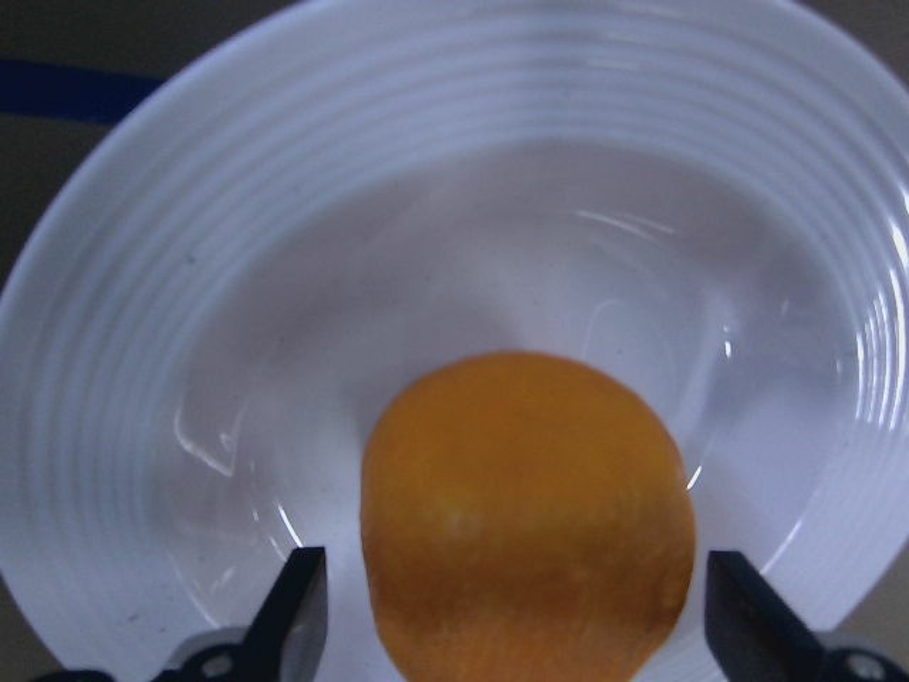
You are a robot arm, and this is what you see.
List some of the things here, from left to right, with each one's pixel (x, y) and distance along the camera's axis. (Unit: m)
- orange fruit: [526, 517]; 0.124 m
- white bowl: [703, 205]; 0.140 m

